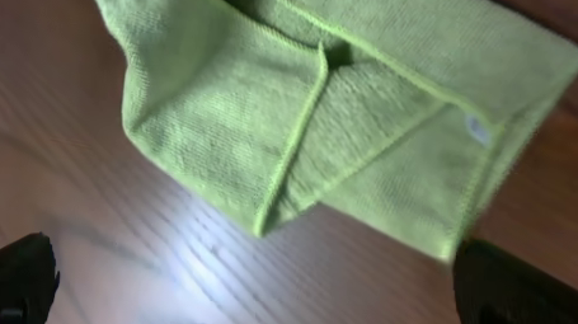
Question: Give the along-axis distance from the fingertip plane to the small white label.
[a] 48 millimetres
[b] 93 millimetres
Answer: b

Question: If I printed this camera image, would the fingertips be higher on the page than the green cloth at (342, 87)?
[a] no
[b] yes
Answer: a

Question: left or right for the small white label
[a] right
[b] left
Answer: a

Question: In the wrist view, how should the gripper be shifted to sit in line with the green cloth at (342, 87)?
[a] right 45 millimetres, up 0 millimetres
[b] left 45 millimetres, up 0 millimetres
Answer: a

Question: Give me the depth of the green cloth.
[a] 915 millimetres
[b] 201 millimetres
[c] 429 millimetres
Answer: b

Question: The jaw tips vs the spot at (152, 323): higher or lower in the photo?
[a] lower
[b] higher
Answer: b

